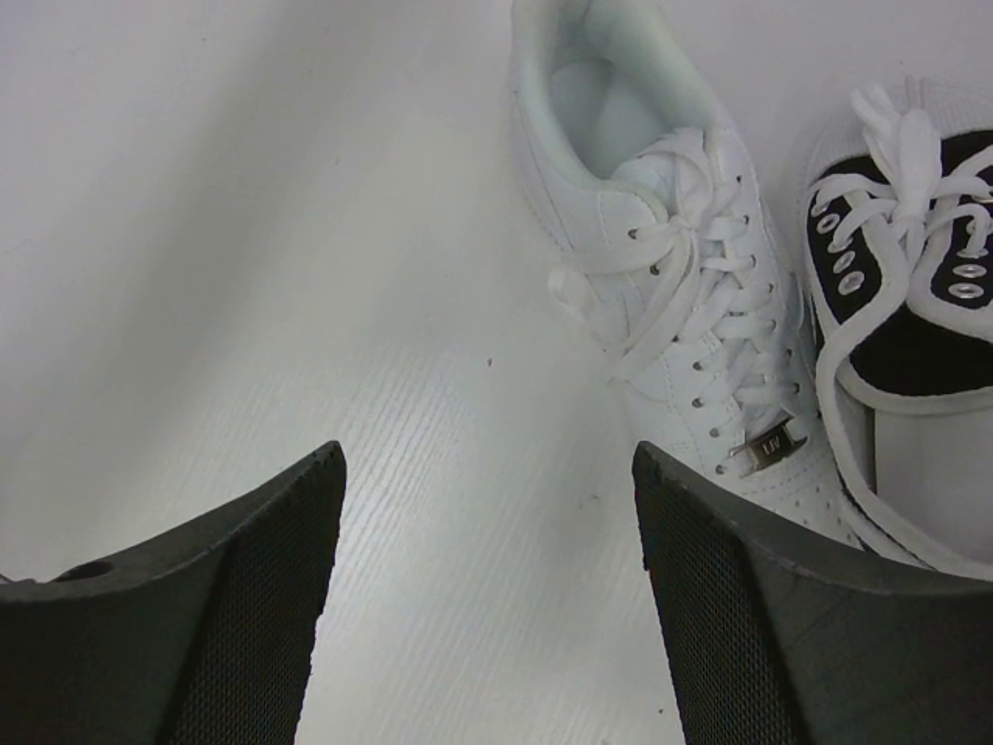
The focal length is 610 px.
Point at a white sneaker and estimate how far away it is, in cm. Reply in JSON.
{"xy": [640, 182], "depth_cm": 20.2}
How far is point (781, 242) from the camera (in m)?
0.23
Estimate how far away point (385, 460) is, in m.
0.30
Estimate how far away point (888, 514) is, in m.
0.16
